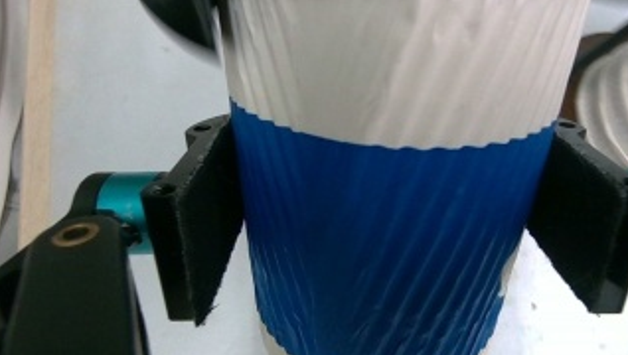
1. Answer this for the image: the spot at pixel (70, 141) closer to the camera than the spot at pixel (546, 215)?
no
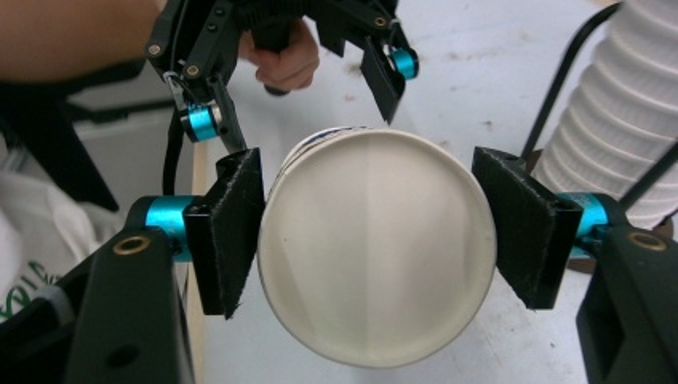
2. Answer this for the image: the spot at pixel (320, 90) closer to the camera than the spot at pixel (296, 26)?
no
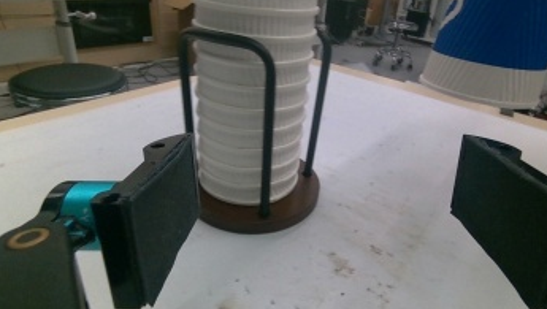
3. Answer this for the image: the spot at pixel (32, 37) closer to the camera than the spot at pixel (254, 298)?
no
